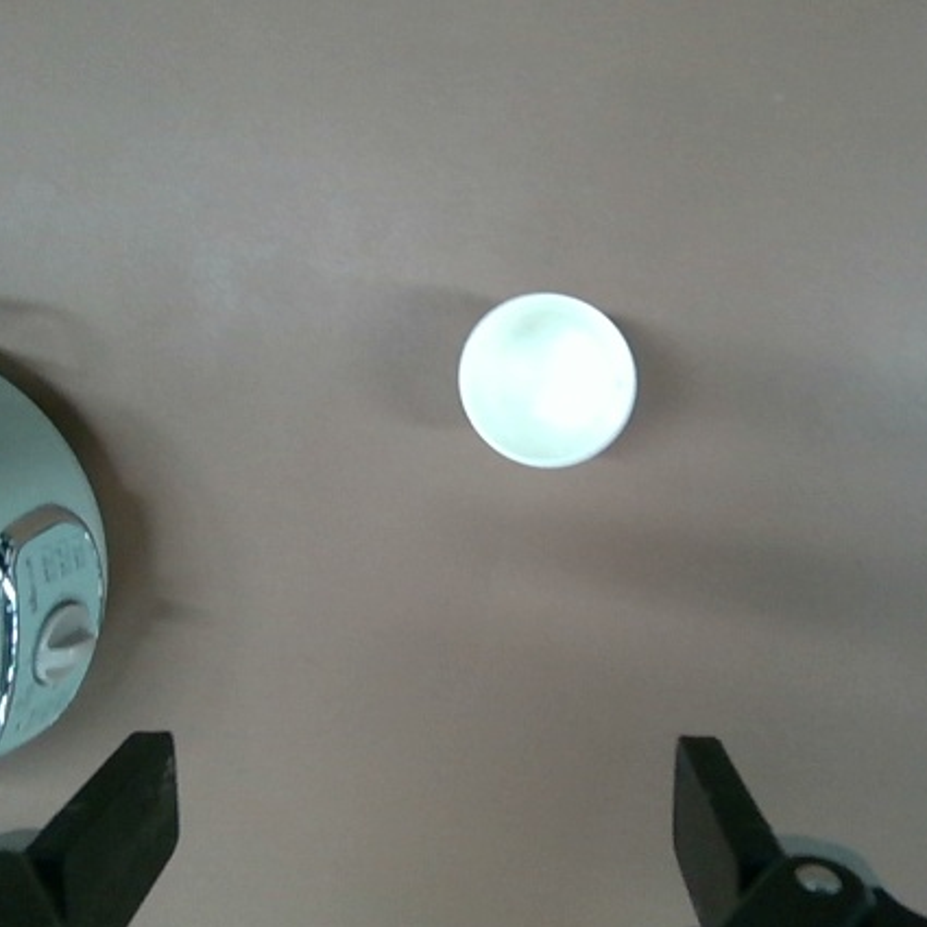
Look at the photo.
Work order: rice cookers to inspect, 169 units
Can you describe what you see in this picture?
A round white cup or bowl stands on a plain brownish-grey surface, with part of a pale green appliance at the left edge and two dark gripper fingers at the bottom.

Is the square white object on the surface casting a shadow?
It does cast a shadow, but the white object is round, not square.

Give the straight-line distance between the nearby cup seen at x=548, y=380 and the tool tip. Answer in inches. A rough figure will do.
Around 10 inches.

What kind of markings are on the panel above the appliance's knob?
Small, faint printed markings, too blurry to read

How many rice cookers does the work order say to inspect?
169 units

